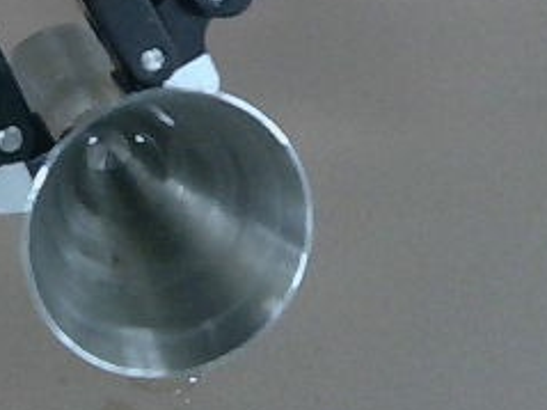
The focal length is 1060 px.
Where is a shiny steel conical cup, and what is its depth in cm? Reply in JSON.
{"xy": [168, 234], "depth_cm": 20.4}
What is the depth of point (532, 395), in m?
0.383
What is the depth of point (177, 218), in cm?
20.5
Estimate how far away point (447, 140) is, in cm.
40.7
